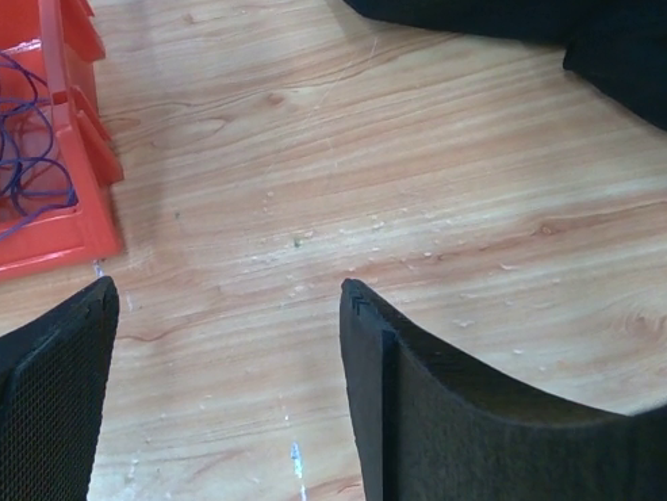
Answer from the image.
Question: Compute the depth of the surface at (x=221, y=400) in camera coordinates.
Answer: 27.6 cm

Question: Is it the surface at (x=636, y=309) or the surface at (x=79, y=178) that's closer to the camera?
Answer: the surface at (x=79, y=178)

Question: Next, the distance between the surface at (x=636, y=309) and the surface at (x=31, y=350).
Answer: 27.3 cm

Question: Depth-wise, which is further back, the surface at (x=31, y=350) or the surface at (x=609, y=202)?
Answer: the surface at (x=609, y=202)

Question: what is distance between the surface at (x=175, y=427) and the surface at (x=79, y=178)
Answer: 12.5 cm

